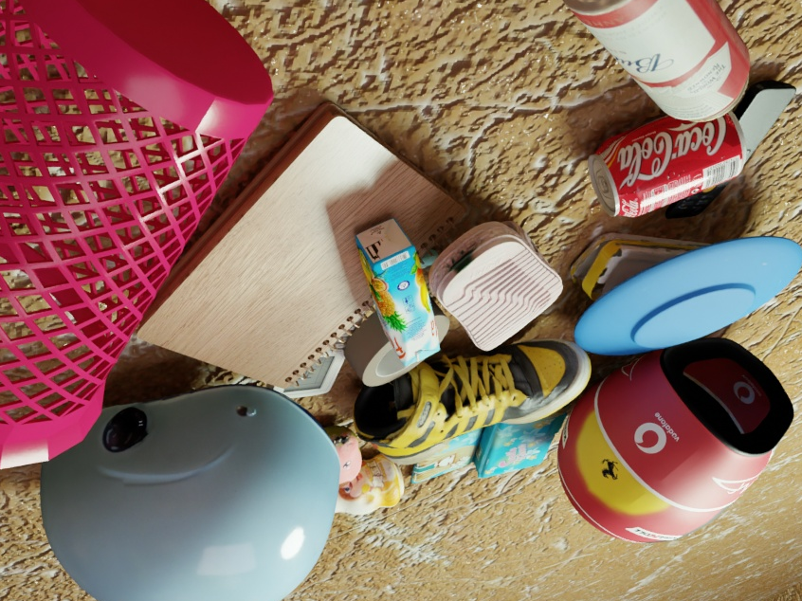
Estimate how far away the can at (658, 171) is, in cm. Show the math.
Opposite edges: (594, 188), (741, 130)
Real size across the line of sight ~ 12.2 cm
Size in the image = sqrt((741 - 594)**2 + (188 - 130)**2) = 158 px
Focal length ~ 870 px
Depth = focal length * real size / size in the image = 870 * 12.2 / 158 = 67.2 cm
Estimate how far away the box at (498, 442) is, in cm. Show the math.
Opposite edges: (412, 469), (557, 434)
Real size across the line of sight ~ 17.7 cm
Size in the image = sqrt((557 - 412)**2 + (469 - 434)**2) = 149 px
Depth = focal length * real size / size in the image = 870 * 17.7 / 149 = 103.3 cm
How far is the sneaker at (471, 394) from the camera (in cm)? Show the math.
Opposite edges: (357, 435), (587, 354)
Real size across the line of sight ~ 23.9 cm
Size in the image = sqrt((587 - 357)**2 + (435 - 354)**2) = 244 px
Depth = focal length * real size / size in the image = 870 * 23.9 / 244 = 85.2 cm
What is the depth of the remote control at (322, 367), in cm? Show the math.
Opposite edges: (275, 390), (351, 333)
Real size across the line of sight ~ 8.3 cm
Size in the image = sqrt((351 - 275)**2 + (390 - 333)**2) = 95 px
Depth = focal length * real size / size in the image = 870 * 8.3 / 95 = 76.0 cm
